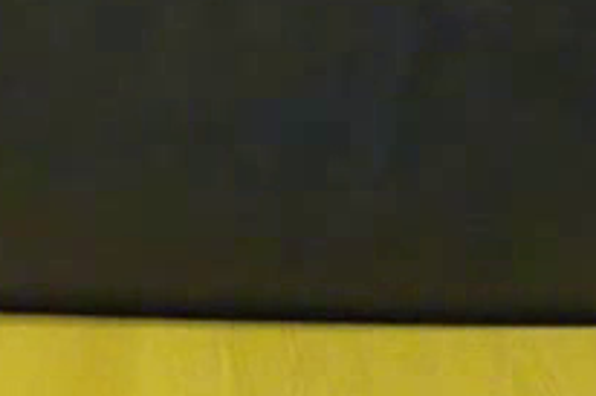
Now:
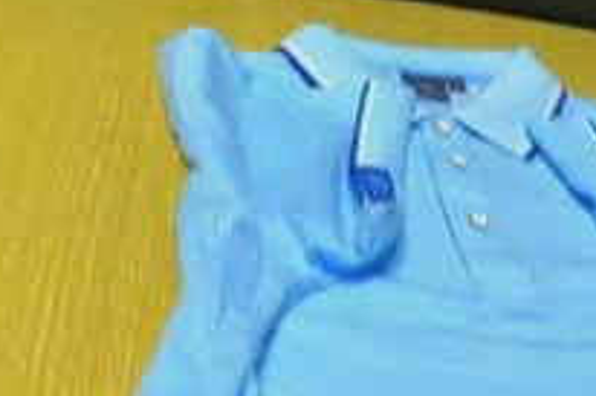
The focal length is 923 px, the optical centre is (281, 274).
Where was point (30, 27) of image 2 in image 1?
out of view
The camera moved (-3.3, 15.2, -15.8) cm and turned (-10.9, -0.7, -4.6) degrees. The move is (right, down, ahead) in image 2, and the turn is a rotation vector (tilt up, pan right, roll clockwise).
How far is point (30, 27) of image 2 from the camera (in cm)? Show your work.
Match in image 1: out of view, so can't triangulate
Depth ≈ 49.0 cm
